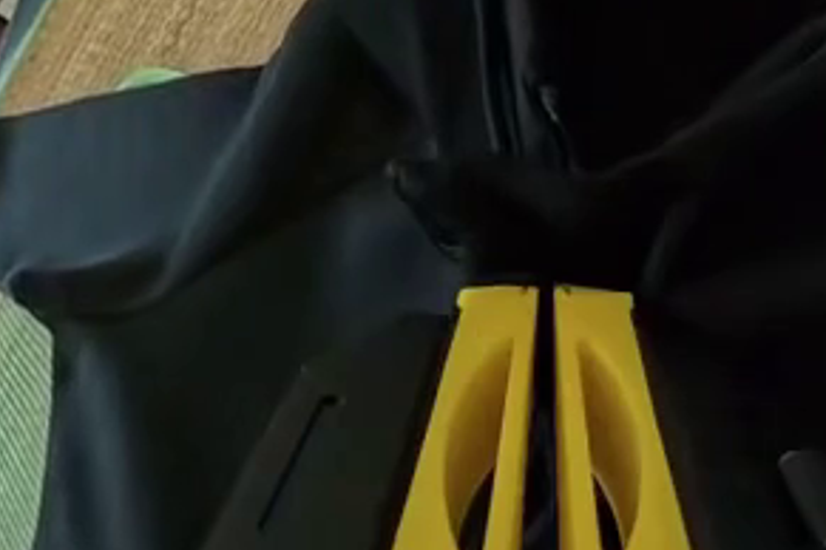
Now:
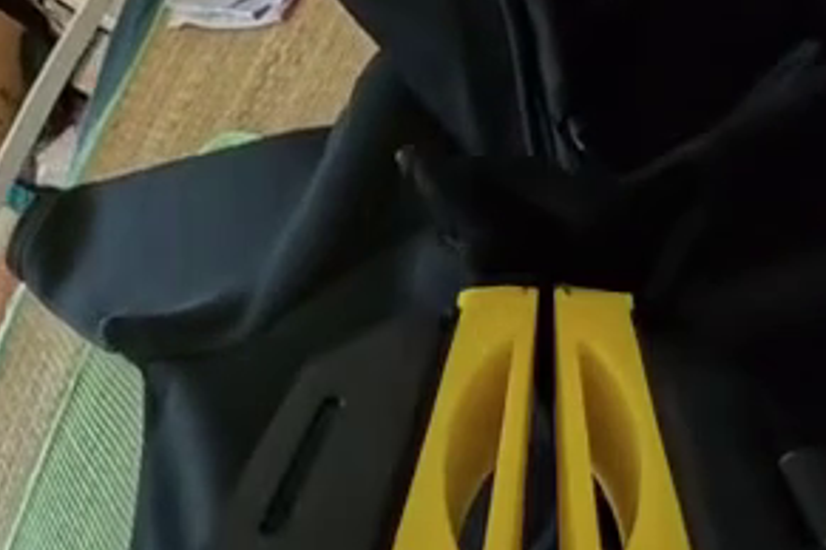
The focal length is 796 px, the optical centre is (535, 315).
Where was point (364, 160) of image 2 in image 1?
[297, 106]
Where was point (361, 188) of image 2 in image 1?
[293, 138]
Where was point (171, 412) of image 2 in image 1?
[83, 373]
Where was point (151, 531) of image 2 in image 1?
[62, 498]
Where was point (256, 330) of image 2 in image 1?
[176, 286]
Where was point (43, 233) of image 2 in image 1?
out of view
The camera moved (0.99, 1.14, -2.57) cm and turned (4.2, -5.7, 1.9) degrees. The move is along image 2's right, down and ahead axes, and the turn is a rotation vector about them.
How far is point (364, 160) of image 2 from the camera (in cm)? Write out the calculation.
Match in image 1: (297, 106)
Lens distortion: too large to triangulate
Depth ≈ 36.7 cm
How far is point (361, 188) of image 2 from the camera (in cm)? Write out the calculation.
Match in image 1: (293, 138)
Lens distortion: too large to triangulate
Depth ≈ 36.7 cm
